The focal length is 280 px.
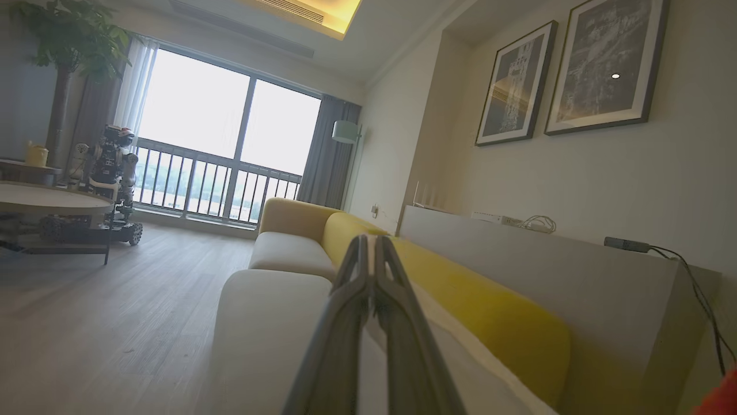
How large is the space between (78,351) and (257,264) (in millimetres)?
783

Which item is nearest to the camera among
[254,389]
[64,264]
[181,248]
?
[254,389]

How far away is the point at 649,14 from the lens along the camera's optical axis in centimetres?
90.8

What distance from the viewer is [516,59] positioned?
4.909 ft

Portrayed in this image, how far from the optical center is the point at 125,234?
2008 millimetres

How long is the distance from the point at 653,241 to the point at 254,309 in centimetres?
131.8

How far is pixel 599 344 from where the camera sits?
0.703 metres

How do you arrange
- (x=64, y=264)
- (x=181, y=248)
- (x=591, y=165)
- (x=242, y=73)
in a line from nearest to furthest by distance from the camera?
1. (x=591, y=165)
2. (x=64, y=264)
3. (x=181, y=248)
4. (x=242, y=73)

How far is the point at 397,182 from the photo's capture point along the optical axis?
6.556 feet

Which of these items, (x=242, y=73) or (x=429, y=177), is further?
(x=242, y=73)

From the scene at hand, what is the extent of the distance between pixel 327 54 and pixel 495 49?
173.4cm

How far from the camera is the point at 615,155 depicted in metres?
0.969

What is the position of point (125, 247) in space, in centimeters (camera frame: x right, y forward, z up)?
(-178.3, 203.7, -36.8)

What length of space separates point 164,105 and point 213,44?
0.757 meters

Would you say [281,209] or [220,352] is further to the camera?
[281,209]

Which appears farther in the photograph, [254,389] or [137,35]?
[137,35]

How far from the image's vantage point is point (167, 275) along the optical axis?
179.6cm

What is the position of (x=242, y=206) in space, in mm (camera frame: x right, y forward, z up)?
(-1316, 2990, -91)

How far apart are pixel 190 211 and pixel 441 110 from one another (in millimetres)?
2549

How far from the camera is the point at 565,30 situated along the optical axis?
1248 millimetres

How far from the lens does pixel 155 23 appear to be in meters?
2.526

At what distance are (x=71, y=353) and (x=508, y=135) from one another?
2092mm

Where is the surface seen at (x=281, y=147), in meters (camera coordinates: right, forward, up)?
(-0.933, 3.101, 0.550)
